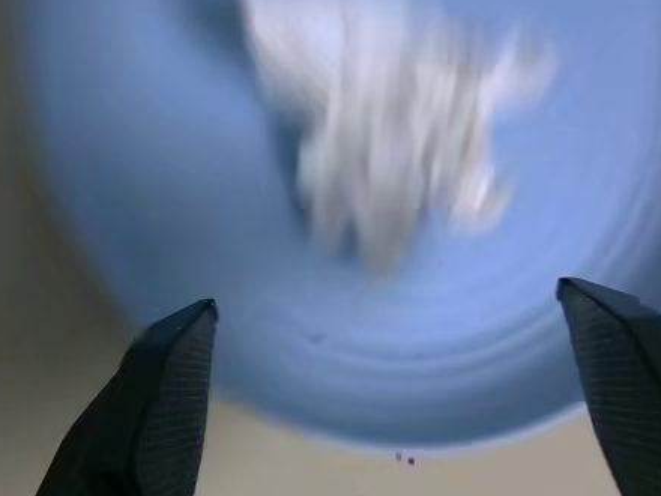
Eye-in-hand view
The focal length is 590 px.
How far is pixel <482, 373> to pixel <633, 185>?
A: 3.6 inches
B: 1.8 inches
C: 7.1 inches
A
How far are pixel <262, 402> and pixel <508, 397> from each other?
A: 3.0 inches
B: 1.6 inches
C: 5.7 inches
A
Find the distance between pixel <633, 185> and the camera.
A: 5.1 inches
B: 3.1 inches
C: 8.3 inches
C
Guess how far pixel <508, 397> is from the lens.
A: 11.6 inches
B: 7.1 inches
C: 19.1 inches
B
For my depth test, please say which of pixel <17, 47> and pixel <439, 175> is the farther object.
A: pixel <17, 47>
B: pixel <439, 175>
B
